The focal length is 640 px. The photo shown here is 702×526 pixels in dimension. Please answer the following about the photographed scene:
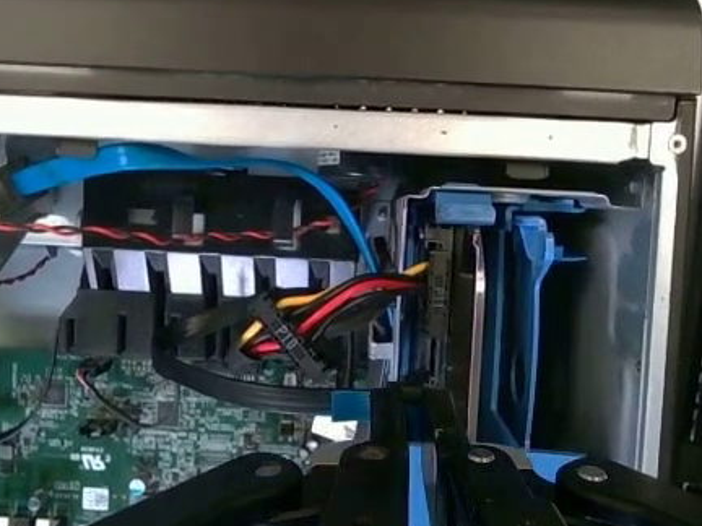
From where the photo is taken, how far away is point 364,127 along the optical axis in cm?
16.7

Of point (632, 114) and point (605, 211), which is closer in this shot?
point (632, 114)

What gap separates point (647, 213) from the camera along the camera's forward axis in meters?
0.177

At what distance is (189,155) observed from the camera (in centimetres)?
18.4

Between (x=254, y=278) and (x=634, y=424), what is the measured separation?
0.140 m

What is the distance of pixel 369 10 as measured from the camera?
0.164 metres

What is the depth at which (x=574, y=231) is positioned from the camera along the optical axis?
8.55 inches

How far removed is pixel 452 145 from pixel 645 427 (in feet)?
0.309

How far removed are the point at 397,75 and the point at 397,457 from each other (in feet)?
0.327

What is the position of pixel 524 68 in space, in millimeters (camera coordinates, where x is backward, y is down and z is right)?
(-164, -51, 45)

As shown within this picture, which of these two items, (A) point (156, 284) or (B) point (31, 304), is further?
(B) point (31, 304)

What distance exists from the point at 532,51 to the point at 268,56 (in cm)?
6.9

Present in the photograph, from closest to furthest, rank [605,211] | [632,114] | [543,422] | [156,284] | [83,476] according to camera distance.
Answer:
[632,114] → [605,211] → [543,422] → [156,284] → [83,476]

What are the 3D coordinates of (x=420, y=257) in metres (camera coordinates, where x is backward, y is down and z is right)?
(-0.191, -0.002, 0.021)

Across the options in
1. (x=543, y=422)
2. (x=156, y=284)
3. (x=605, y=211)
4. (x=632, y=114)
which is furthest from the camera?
(x=156, y=284)

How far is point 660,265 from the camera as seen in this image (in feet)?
0.563

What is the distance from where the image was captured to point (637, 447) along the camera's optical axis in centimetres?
18.0

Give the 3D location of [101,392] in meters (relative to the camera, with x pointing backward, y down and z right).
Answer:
(-0.335, 0.066, -0.129)

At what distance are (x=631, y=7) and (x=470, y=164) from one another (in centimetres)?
5.9

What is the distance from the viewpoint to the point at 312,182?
218 millimetres

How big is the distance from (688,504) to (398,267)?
11.1 cm

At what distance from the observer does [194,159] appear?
185 millimetres
